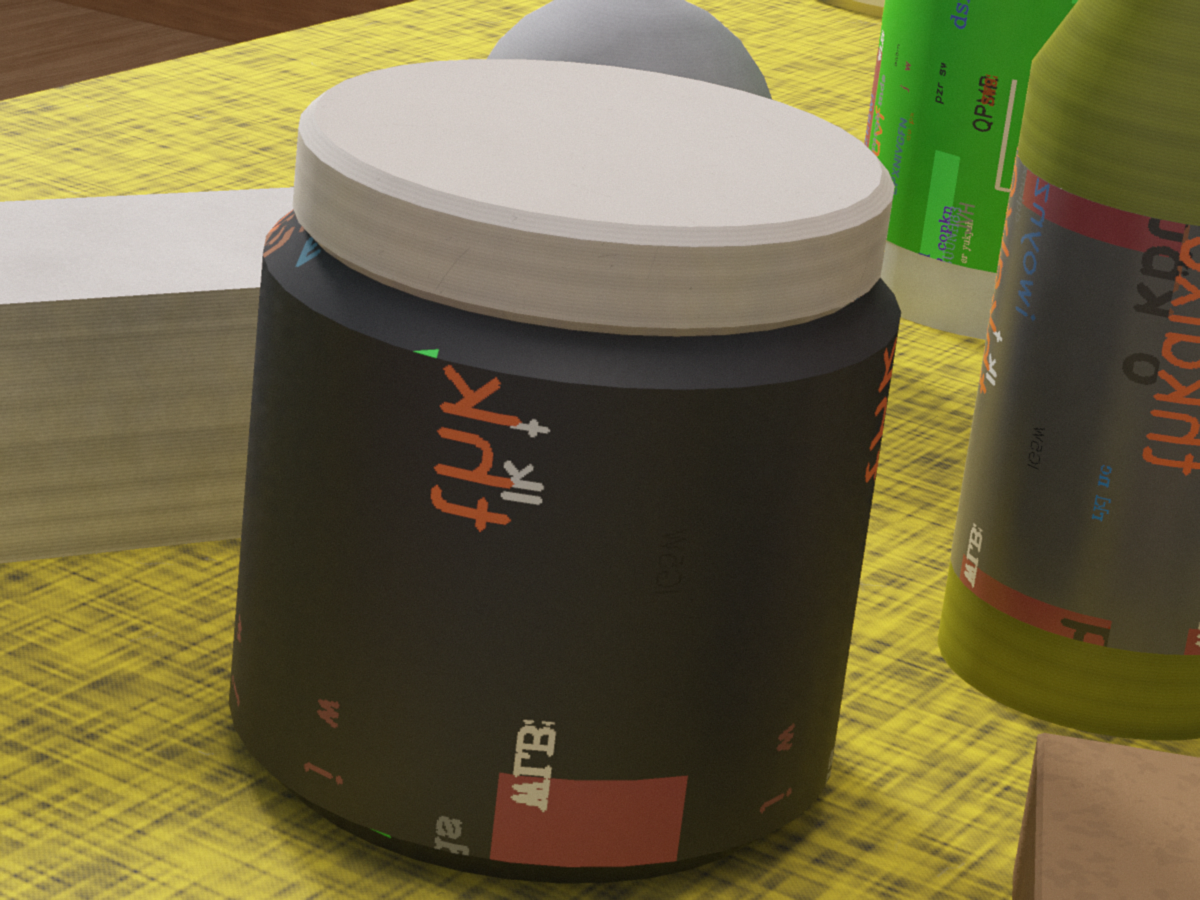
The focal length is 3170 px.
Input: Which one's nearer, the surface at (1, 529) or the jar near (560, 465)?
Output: Should be the jar near (560, 465).
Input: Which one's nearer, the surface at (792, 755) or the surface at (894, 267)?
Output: Should be the surface at (792, 755).
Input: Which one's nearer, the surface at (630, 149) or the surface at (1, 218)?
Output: Should be the surface at (630, 149).
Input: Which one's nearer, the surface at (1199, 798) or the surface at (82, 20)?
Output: Should be the surface at (1199, 798).
